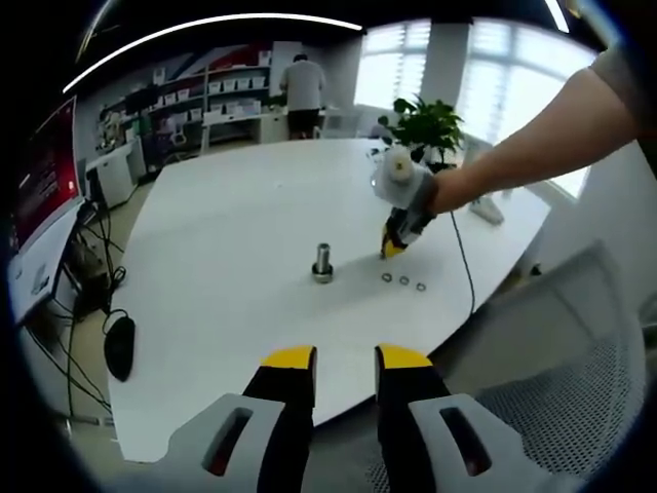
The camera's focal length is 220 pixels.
### Guess how far point x=469, y=390 is from the lens.
21.6 cm

### camera to point x=255, y=313 distance pls
29.2 cm

### Of the potted plant at pixel x=426, y=120 and the stud at pixel x=323, y=263, which is a longer way from the camera?
the potted plant

### How much distance separates the camera from the person at pixel x=305, y=92?
208.9 cm

### I need to know which is nearer the camera, point x=334, y=163 or point x=449, y=176.
point x=449, y=176

